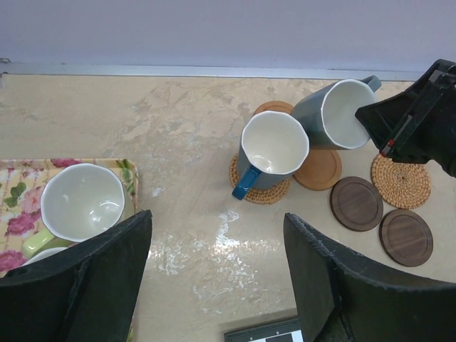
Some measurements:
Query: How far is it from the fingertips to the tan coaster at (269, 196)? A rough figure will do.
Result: ~290mm
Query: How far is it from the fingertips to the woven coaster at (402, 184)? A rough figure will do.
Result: ~436mm
